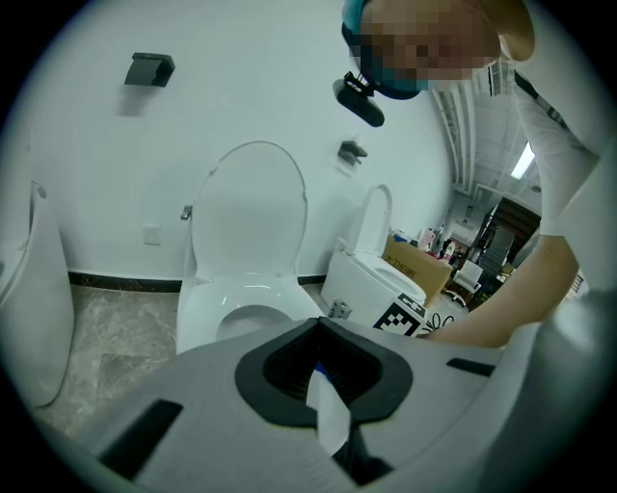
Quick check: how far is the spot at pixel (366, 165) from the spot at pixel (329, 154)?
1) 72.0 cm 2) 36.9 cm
2)
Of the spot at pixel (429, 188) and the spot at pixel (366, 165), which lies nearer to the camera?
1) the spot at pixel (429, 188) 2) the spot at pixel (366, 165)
2)
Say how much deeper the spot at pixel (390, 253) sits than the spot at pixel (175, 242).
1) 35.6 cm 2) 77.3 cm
2)
